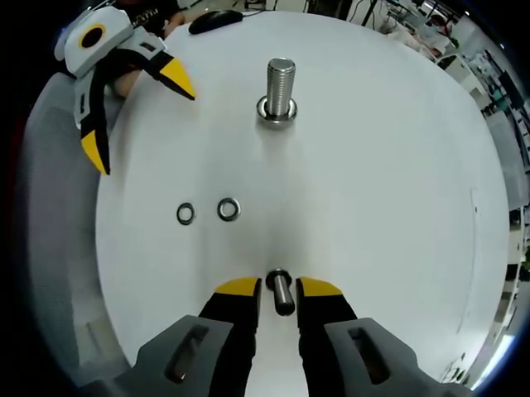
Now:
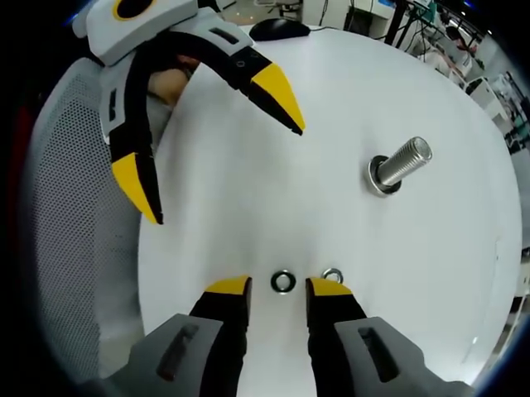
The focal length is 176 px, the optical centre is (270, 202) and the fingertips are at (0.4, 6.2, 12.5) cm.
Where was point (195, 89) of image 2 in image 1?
[140, 85]
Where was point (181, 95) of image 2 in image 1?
[130, 91]
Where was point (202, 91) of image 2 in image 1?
[145, 85]
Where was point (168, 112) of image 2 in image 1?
[120, 105]
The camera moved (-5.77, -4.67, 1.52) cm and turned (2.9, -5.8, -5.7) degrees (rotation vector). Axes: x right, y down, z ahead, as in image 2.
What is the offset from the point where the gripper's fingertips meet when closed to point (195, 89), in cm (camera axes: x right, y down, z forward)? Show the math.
Match in image 1: (140, 85)
Lens distortion: too large to triangulate
Estimated depth ~ 17.4 cm
Right of the camera ~ -9.6 cm
Down from the camera ~ -14.3 cm
From the fingertips = (right, down, depth) - fingertips = (-9.6, -14.3, 17.4) - (0.4, 6.2, 12.5) = (-10.0, -20.5, 4.9) cm
If I closed now, would that point be between the fingertips? no
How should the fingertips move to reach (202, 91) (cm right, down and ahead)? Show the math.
Match in image 1: (145, 85)
Lens distortion: too large to triangulate
Estimated depth ~ 17.2 cm
Right of the camera ~ -8.3 cm
Down from the camera ~ -13.7 cm
From the fingertips = (right, down, depth) - fingertips = (-8.3, -13.7, 17.2) - (0.4, 6.2, 12.5) = (-8.7, -19.9, 4.7) cm
If I closed now, would that point be between the fingertips? no
